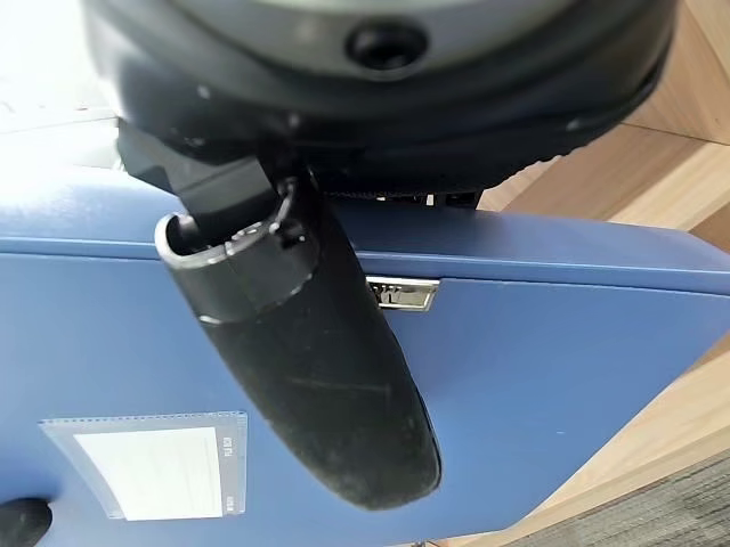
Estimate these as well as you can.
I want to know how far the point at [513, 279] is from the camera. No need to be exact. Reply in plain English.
Approximately 9 cm.

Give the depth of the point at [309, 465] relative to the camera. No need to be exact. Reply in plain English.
Close to 8 cm.

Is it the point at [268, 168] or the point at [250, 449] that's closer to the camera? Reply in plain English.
Looks like the point at [268, 168].

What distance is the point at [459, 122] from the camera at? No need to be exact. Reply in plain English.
Close to 5 cm.

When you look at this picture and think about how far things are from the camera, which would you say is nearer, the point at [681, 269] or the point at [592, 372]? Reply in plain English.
That would be the point at [681, 269].

